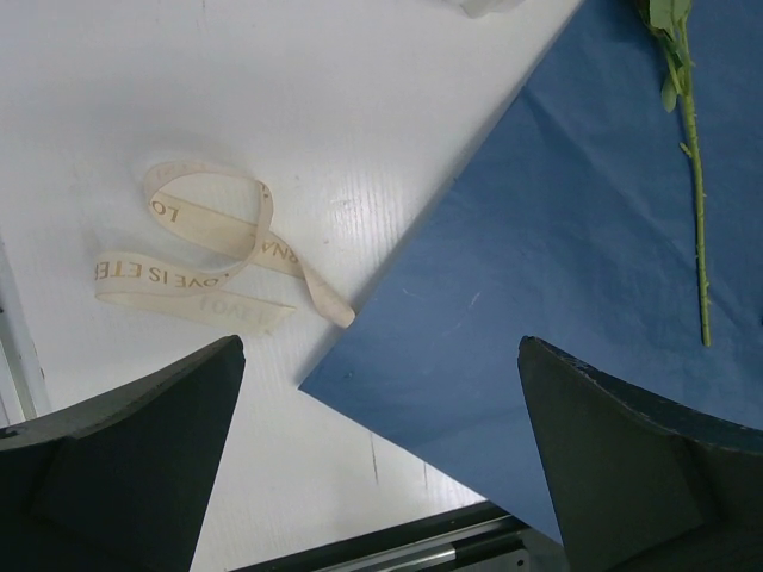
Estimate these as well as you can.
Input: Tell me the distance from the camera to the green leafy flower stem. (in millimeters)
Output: 328
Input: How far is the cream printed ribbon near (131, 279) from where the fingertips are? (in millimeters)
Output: 182
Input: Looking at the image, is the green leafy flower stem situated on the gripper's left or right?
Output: right
